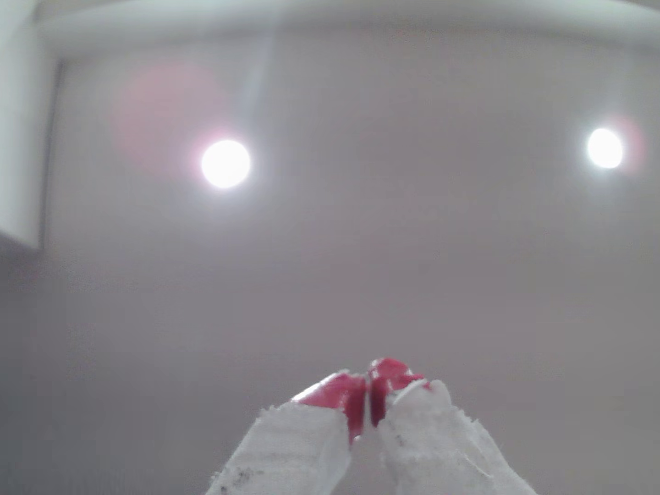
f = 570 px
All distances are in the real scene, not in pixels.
Q: Distance between point (1, 84) and point (364, 193) please
A: 0.428 m
Q: What's the depth of point (315, 321) in this frame?
A: 0.591 m
Q: How far off is point (316, 160) from whoever took this picture?
A: 0.616 m
Q: Is point (1, 84) out past 0.2 m from the camera?
A: yes
